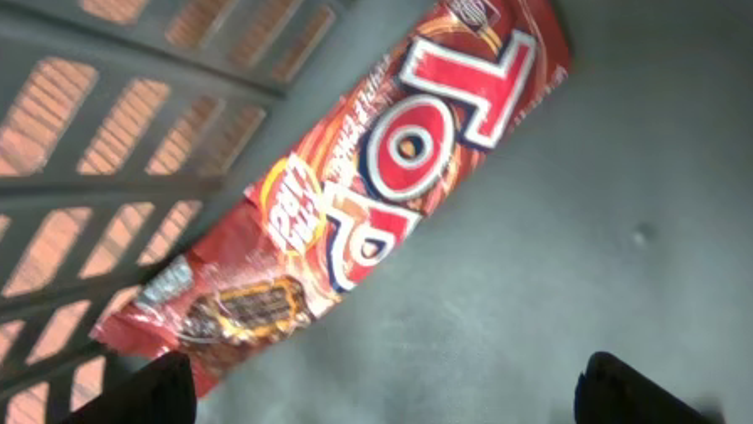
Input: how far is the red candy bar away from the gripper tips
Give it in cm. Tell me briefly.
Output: My estimate: 7.6 centimeters.
